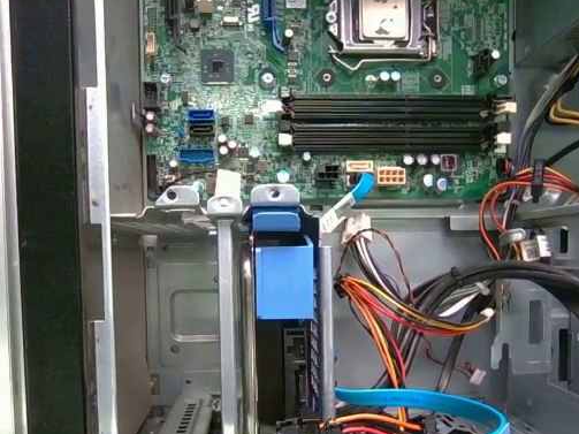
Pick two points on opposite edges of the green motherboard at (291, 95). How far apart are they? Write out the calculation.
True size ≈ 24.2 cm
Endpoints: (144, 95), (504, 95)
Size in the image = 504 - 144 = 360 px
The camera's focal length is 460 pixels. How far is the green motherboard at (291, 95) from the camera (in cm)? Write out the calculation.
Distance = focal length · true size / size in the image = 460 · 24.2 / 360 = 30.9 cm
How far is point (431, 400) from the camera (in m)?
0.202
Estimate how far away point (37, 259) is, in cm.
14.4
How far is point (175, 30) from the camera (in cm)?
29.6
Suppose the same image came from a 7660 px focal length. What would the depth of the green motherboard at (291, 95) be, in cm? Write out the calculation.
Distance = focal length · true size / size in the image = 7660 · 24.2 / 360 = 514.9 cm
